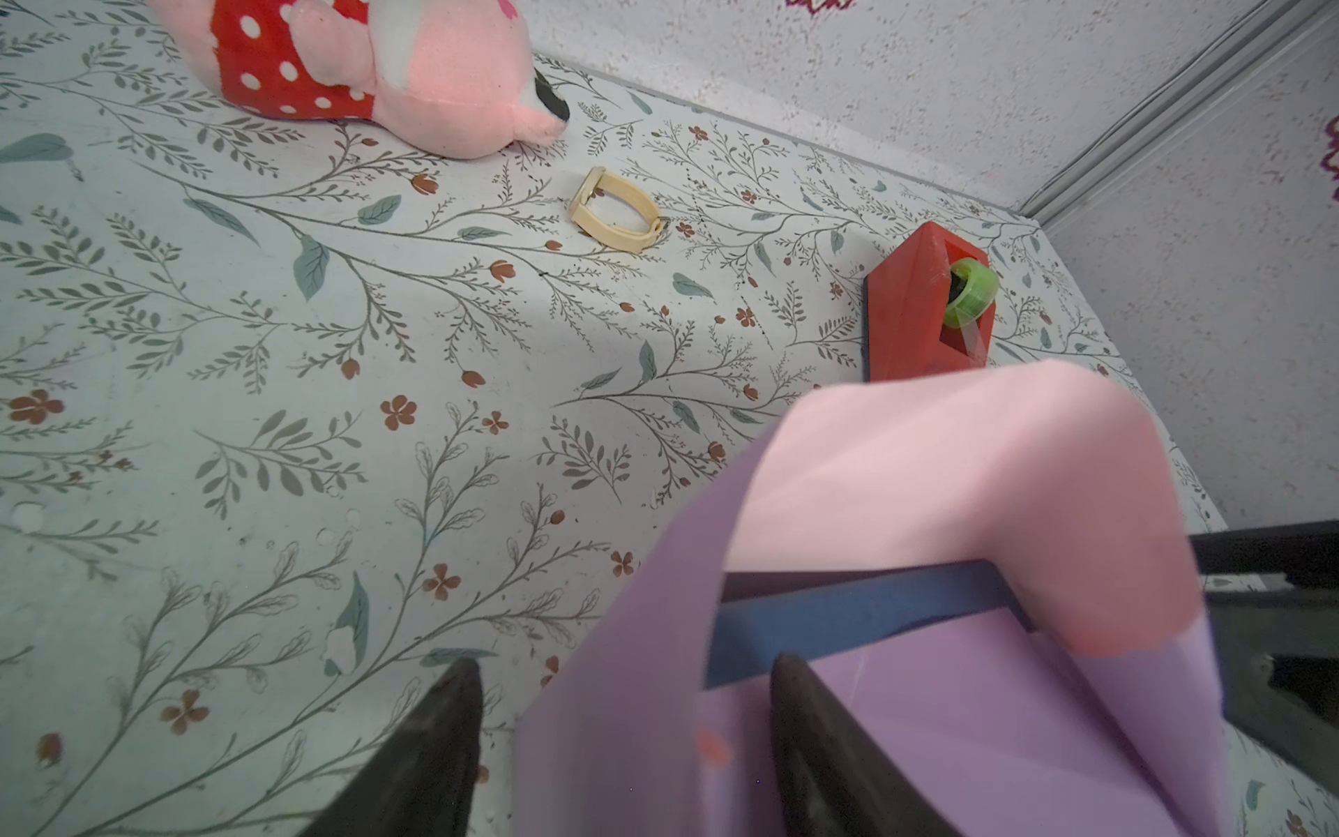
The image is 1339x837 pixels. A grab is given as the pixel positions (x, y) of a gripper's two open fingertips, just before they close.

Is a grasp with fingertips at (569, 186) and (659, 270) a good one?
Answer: Yes

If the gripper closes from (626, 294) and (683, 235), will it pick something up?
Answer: No

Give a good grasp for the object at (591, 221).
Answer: [[567, 197], [672, 250]]

